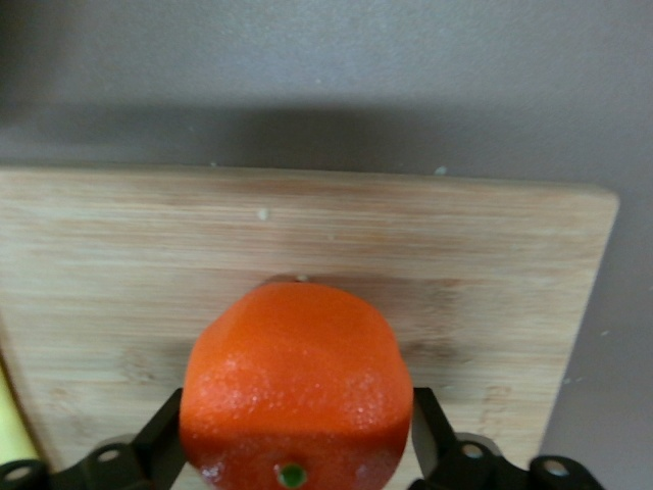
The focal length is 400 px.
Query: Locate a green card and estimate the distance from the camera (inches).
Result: I don't see the green card anywhere in the frame.
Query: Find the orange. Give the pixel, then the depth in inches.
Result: 298,383, 4.1 in
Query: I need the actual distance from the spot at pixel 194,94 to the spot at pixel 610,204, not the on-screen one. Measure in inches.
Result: Approximately 5.8 in
